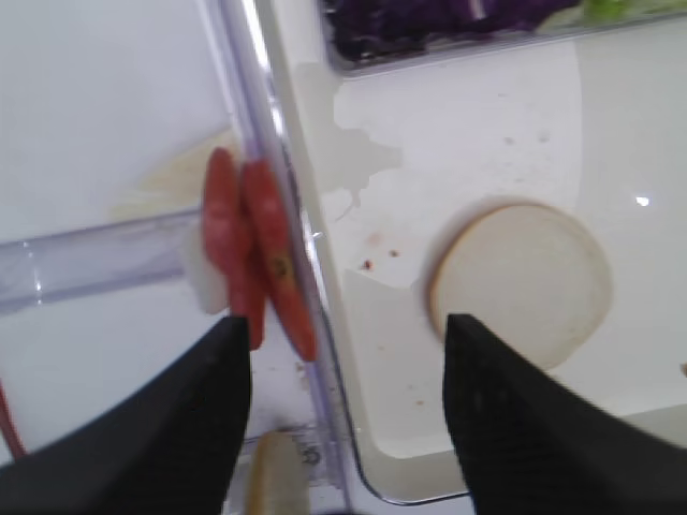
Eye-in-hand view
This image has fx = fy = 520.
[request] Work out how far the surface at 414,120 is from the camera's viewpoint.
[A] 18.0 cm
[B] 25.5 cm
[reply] [B] 25.5 cm
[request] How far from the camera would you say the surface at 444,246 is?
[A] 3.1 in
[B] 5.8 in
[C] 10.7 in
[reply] [C] 10.7 in
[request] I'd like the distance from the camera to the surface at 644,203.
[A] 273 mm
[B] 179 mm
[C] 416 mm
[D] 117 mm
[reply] [A] 273 mm
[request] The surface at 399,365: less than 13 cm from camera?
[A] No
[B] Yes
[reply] [A] No
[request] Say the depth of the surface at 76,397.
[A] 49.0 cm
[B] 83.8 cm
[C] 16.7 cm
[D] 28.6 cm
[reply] [D] 28.6 cm
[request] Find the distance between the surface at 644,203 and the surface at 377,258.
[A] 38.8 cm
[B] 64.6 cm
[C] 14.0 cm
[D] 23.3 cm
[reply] [C] 14.0 cm
